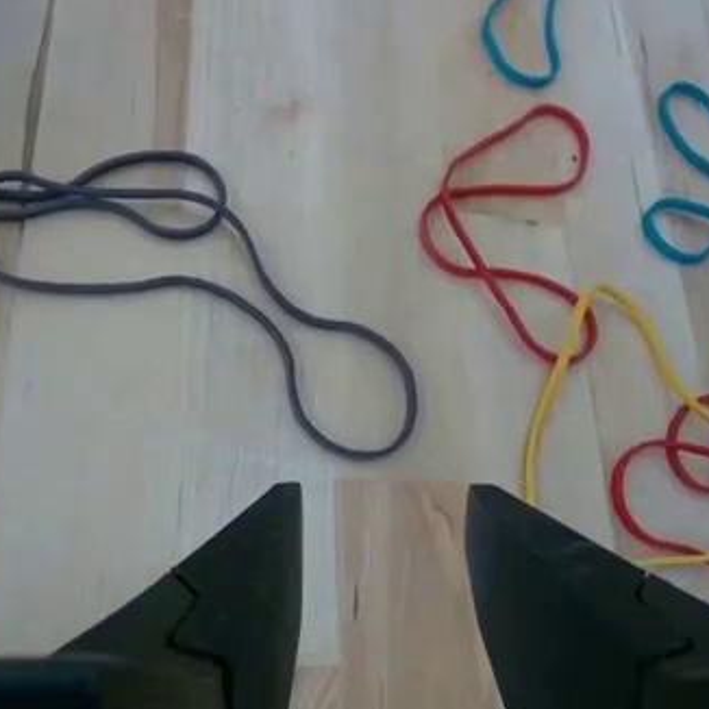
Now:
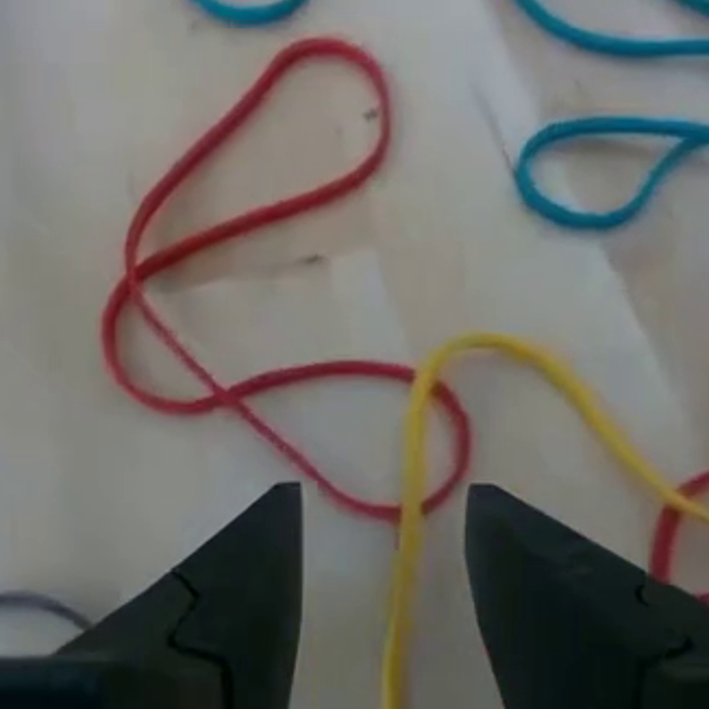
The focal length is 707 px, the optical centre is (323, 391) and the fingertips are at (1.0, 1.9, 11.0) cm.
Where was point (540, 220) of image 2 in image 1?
[650, 246]
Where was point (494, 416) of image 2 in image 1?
[607, 331]
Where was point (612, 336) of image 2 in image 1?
[673, 314]
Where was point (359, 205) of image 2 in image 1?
[560, 203]
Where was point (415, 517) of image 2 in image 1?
[563, 364]
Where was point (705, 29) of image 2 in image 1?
out of view
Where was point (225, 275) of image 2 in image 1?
[486, 213]
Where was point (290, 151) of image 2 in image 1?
[529, 161]
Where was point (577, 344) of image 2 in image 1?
[655, 313]
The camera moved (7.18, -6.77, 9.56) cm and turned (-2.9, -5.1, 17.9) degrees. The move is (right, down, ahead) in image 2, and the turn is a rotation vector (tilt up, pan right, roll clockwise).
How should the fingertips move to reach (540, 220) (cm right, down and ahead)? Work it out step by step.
In image 1: (650, 246)
Lens distortion: small
Corrected for the turn = (650, 246) rotated by (2.9, 5.1, -17.9) degrees = (664, 92)
Shift in y = 92 - 220 = -128 px
Pixels from centre = 92 - 391 = -299 px
Depth = (focal length * move down - pixels from centre * move ahead) / shift = (707 * (-6.77) - (-299) * 9.56) / (-128) = (-4786.39 - (-2858.44)) / (-128) = -1927.95 / (-128) = 15.1 cm
Right of the camera = (x - centre x) * depth / focal length = (540 - 323) * 15.1 / 707 = 4.6 cm
Down from the camera = (y - centre y) * depth / focal length = (220 - 391) * 15.1 / 707 = -3.7 cm
From the fingertips = (right, down, depth) - fingertips = (4.6, -3.7, 15.1) - (1.0, 1.9, 11.0) = (3.6, -5.6, 4.1) cm
Between the fingers? no
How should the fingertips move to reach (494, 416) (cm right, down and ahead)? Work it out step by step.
In image 1: (607, 331)
Lens distortion: small
Corrected for the turn = (607, 331) rotated by (2.9, 5.1, -17.9) degrees = (645, 193)
Shift in y = 193 - 416 = -223 px
Pixels from centre = 193 - 391 = -198 px
Depth = (focal length * move down - pixels from centre * move ahead) / shift = (707 * (-6.77) - (-198) * 9.56) / (-223) = (-4786.39 - (-1892.88)) / (-223) = -2893.51 / (-223) = 13.0 cm
Right of the camera = (x - centre x) * depth / focal length = (494 - 323) * 13.0 / 707 = 3.1 cm
Down from the camera = (y - centre y) * depth / focal length = (416 - 391) * 13.0 / 707 = 0.5 cm
From the fingertips = (right, down, depth) - fingertips = (3.1, 0.5, 13.0) - (1.0, 1.9, 11.0) = (2.1, -1.4, 2.0) cm
Between the fingers? no
